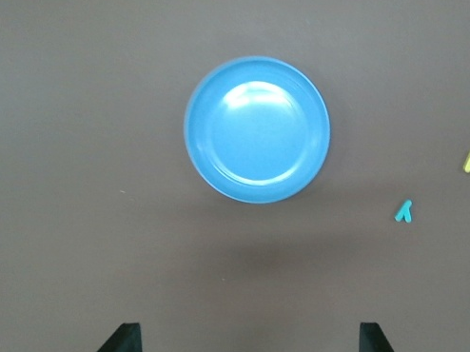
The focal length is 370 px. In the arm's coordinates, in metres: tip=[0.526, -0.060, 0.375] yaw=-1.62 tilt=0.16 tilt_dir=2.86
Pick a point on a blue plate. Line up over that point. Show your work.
Blue plate: at (256, 129)
Going straight down, the gripper lands at: (276, 172)
Offset right in the picture ≈ -0.028 m
Offset up in the picture ≈ 0.060 m
Picture right, in the arm's axes = (cos(yaw), sin(yaw)) = (cos(-1.62), sin(-1.62)) = (-0.049, -0.999)
Picture up, in the arm's axes = (-sin(yaw), cos(yaw)) = (0.999, -0.049)
Move = offset right * picture right + offset up * picture up = -0.028 * (-0.049, -0.999) + 0.060 * (0.999, -0.049) = (0.061, 0.025) m
Target = tip + move = (0.526, -0.060) + (0.061, 0.025) = (0.587, -0.035) m
Distance to move = sqrt(0.061^2 + 0.025^2) = 0.066 m
Lined up already (within 0.02 m)? 0.066 >= 0.02, so no
